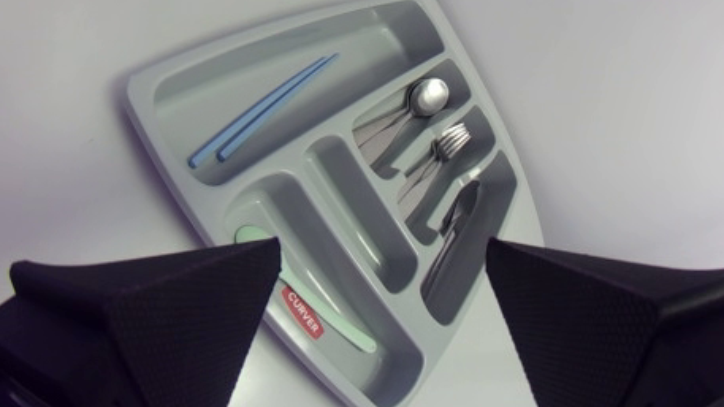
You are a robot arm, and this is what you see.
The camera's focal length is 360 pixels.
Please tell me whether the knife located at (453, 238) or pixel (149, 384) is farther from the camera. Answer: the knife located at (453, 238)
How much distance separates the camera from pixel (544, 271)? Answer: 7.3 centimeters
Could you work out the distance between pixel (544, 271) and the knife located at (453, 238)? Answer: 32.4 centimeters
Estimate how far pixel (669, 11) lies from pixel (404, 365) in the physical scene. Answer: 64.3 centimeters
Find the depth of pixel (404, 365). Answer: 26.6 centimeters
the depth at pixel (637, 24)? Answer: 41.1 centimeters
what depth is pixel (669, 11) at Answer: 36.3 centimeters
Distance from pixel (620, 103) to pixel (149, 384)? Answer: 69.5 centimeters
